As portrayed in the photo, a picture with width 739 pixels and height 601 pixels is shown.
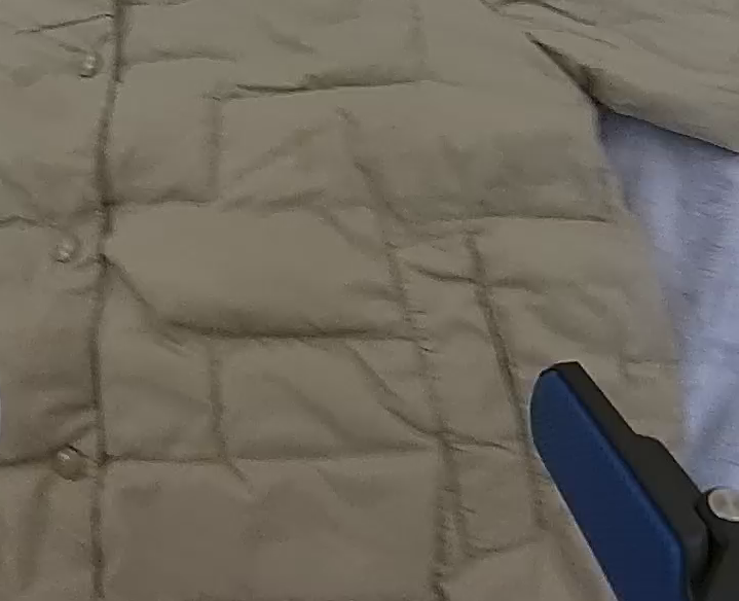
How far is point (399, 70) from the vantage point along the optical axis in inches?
11.69

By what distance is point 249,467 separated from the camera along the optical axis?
0.27 m

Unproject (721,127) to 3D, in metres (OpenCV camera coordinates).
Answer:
(0.189, -0.082, 0.296)

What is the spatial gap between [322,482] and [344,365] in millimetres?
52

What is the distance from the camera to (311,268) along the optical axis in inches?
11.23

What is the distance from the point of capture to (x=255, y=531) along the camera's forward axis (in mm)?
267

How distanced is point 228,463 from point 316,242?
0.346ft

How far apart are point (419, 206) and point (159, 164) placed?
0.410 ft

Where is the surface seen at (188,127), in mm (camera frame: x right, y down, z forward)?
(-87, -83, 296)

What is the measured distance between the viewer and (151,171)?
0.29m

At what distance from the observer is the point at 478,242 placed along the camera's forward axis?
0.953ft

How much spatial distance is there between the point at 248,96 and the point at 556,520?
249 millimetres

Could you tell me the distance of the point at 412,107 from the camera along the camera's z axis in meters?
0.29

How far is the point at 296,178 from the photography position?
11.44 inches

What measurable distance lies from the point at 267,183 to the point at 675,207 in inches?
8.36

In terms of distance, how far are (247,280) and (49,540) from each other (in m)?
0.16

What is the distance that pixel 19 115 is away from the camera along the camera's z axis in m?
0.30

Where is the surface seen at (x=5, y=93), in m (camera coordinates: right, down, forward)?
(-0.200, -0.111, 0.303)
